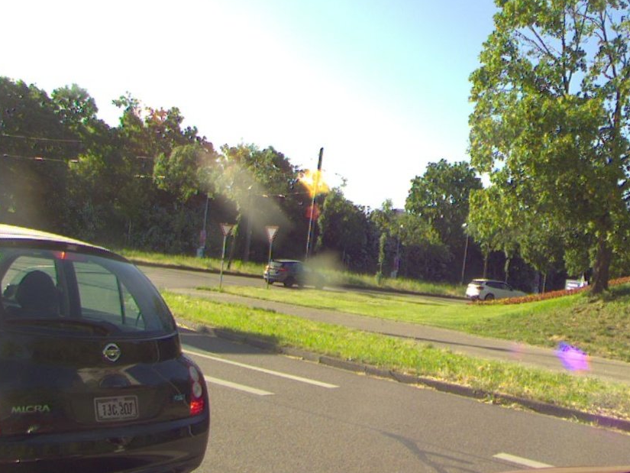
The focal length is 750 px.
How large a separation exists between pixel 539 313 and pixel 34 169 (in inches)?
2161

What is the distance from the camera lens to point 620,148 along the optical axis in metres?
18.7

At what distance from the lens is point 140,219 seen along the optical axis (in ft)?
247

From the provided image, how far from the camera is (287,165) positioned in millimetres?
77407

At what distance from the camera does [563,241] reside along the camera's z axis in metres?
40.7

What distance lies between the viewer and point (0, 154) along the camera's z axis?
6681 cm

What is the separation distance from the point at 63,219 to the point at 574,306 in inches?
2314

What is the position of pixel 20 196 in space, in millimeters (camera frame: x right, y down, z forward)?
(-26668, -3346, 73596)

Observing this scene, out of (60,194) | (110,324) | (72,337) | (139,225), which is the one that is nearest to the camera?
(72,337)

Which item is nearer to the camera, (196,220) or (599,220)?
(599,220)

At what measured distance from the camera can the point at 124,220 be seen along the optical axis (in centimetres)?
7726

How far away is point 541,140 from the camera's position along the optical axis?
2225 cm

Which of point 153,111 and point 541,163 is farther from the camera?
point 153,111

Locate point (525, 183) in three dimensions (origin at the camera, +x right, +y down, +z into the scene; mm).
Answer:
(5774, -1396, 20242)

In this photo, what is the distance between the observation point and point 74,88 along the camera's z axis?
7960 cm

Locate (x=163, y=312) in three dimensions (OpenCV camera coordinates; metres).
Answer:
(-0.88, 0.44, 4.57)

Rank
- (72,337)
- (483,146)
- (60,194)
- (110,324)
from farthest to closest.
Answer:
(60,194)
(483,146)
(110,324)
(72,337)

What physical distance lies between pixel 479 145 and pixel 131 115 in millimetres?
60650

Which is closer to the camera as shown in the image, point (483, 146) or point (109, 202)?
point (483, 146)

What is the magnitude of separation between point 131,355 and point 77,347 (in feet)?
1.04

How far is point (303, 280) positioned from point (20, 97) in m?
39.4

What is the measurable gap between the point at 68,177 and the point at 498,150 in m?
54.3

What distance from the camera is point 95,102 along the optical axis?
8000cm
